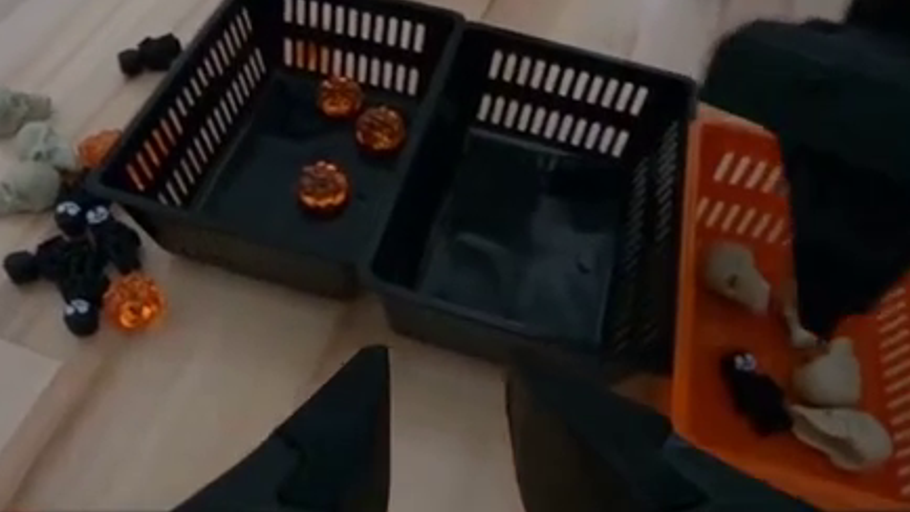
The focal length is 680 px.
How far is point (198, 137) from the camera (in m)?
0.313
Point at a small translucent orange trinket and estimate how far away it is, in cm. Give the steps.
Location: (135, 301)
Edge pixels: (113, 323), (154, 281)
Apparent size = sqrt((154 - 113)^2 + (323 - 281)^2) = 59 px
Real size: about 2.3 cm
Distance = focal length * real size / apparent size = 680 * 2.3 / 59 = 26.5 cm
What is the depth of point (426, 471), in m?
0.252
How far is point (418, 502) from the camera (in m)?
0.245
